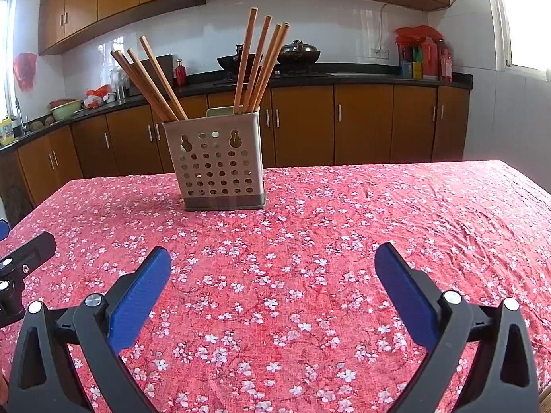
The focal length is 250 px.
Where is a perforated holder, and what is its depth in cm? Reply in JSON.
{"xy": [217, 157], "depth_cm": 32.8}
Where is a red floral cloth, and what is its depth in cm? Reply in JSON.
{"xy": [274, 326], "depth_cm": 18.3}
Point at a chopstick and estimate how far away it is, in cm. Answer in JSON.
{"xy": [237, 94], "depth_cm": 28.0}
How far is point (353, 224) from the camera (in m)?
0.311
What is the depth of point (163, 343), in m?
0.161
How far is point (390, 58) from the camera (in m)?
1.781
